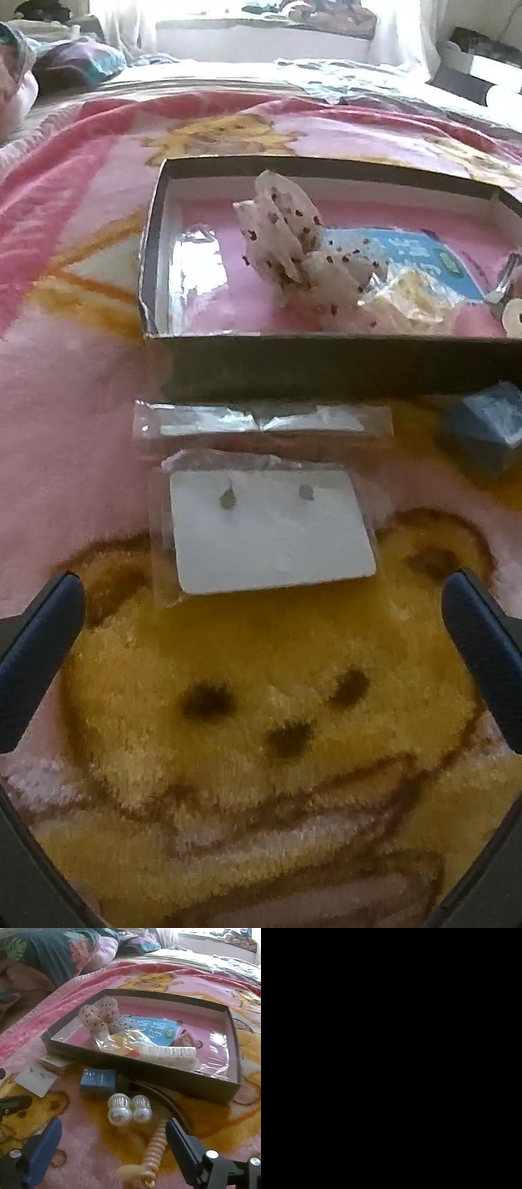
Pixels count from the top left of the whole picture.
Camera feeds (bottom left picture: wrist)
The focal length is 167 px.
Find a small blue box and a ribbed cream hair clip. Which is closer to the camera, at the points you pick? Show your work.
Small blue box: at (99, 1081), depth ~ 19.2 cm
Ribbed cream hair clip: at (150, 1157), depth ~ 13.4 cm
Depths: 13.4 < 19.2
Closer: ribbed cream hair clip
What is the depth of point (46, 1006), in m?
0.47
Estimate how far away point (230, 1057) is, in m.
0.21
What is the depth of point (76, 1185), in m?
0.13
